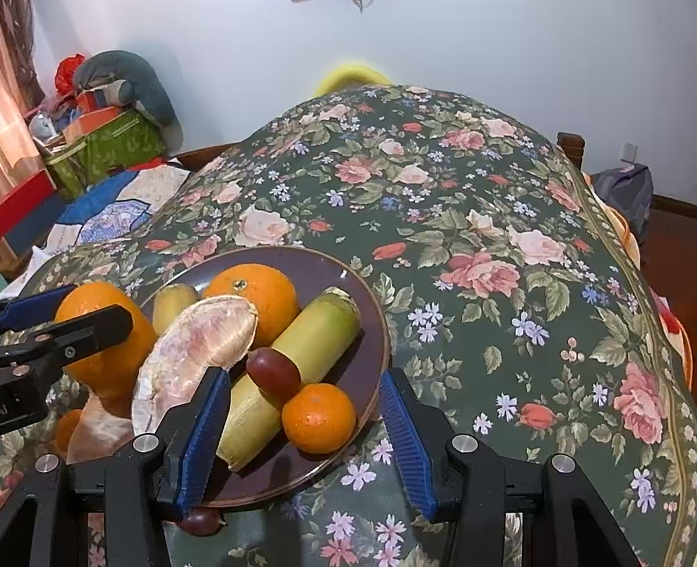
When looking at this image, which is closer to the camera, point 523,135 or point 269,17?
point 523,135

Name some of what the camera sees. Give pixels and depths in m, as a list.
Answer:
- big orange [114,367]: 0.144 m
- plate [355,282]: 0.234 m
- dark date [200,522]: 0.127 m
- small tangerine [318,418]: 0.144 m

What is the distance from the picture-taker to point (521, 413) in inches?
6.78

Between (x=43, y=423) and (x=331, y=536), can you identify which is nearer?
(x=331, y=536)

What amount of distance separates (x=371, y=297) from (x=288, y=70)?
139.1cm

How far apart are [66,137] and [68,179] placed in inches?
8.41

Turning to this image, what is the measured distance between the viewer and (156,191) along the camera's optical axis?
0.856m

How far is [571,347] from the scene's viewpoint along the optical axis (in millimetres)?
199

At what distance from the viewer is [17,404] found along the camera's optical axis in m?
0.070

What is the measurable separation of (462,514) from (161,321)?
0.670ft

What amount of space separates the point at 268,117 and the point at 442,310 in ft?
4.874

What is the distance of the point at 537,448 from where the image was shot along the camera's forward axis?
153 millimetres

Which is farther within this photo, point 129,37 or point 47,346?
point 129,37

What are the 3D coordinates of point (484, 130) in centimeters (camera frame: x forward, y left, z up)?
(45.2, -20.6, 22.2)

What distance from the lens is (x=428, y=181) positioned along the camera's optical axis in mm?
370

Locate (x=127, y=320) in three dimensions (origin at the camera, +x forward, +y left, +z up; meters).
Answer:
(0.143, 0.106, -0.018)

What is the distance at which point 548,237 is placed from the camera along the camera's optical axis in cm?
28.8

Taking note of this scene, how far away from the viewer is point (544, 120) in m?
1.178
